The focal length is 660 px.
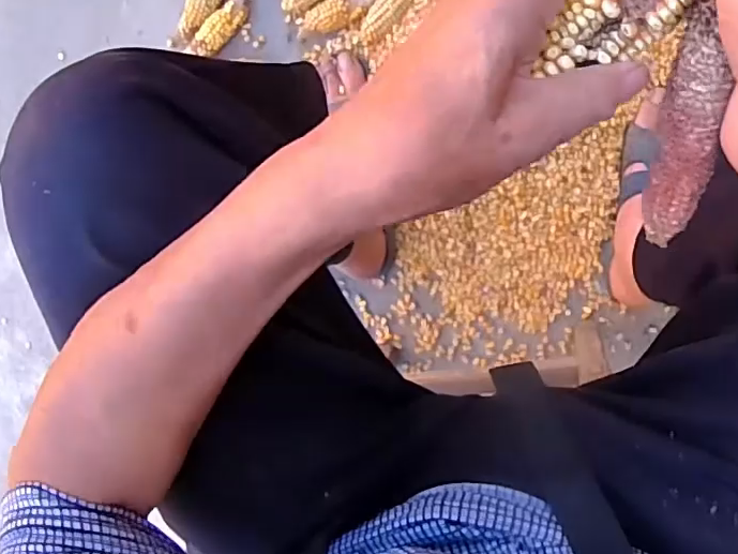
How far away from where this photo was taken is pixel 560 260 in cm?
72.4

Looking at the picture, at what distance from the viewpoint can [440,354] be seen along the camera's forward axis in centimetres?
78.5

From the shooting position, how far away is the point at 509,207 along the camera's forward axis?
71.4 cm

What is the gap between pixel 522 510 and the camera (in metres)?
0.348

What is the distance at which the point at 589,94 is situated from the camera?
0.696 ft

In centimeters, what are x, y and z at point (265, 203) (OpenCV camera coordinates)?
(-3.6, -2.4, 22.5)

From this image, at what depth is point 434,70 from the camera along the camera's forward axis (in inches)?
8.07

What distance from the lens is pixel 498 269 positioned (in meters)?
0.741

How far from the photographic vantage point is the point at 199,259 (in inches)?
9.30

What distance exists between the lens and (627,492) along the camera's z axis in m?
0.347
